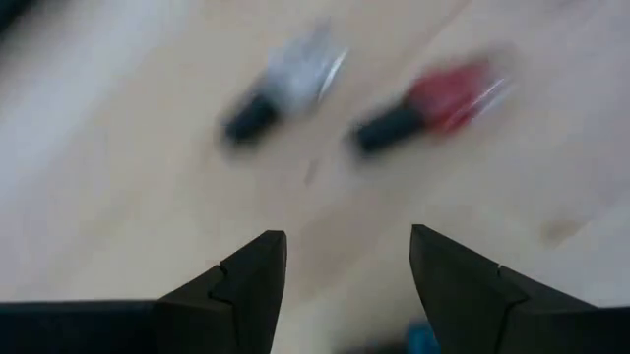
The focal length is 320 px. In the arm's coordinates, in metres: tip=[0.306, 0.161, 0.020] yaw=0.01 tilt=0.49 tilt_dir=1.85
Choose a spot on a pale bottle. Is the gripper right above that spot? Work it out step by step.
Pale bottle: at (290, 80)
Going straight down, the gripper lands at: (350, 232)
Error right in the picture ≈ -0.022 m
Error up in the picture ≈ 0.063 m
Picture right, in the arm's axes = (cos(yaw), sin(yaw)) = (cos(0.01), sin(0.01)) = (1.000, 0.010)
Picture up, in the arm's axes = (-sin(yaw), cos(yaw)) = (-0.010, 1.000)
Move = error right · picture right + error up · picture up = -0.022 · (1.000, 0.010) + 0.063 · (-0.010, 1.000) = (-0.023, 0.063) m
Target = tip + move = (0.306, 0.161) + (-0.023, 0.063) = (0.283, 0.224) m
Length of the move = √((-0.023)² + 0.063²) = 0.067 m
Lined up (within 0.02 m)? 0.067 ≥ 0.02, so no
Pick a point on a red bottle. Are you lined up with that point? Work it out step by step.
Red bottle: at (448, 98)
Going straight down, the gripper lands at: (350, 232)
Error right in the picture ≈ 0.039 m
Error up in the picture ≈ 0.051 m
Picture right, in the arm's axes = (cos(yaw), sin(yaw)) = (cos(0.01), sin(0.01)) = (1.000, 0.010)
Picture up, in the arm's axes = (-sin(yaw), cos(yaw)) = (-0.010, 1.000)
Move = error right · picture right + error up · picture up = 0.039 · (1.000, 0.010) + 0.051 · (-0.010, 1.000) = (0.038, 0.051) m
Target = tip + move = (0.306, 0.161) + (0.038, 0.051) = (0.344, 0.212) m
Length of the move = √(0.038² + 0.051²) = 0.064 m
Lined up (within 0.02 m)? 0.064 ≥ 0.02, so no
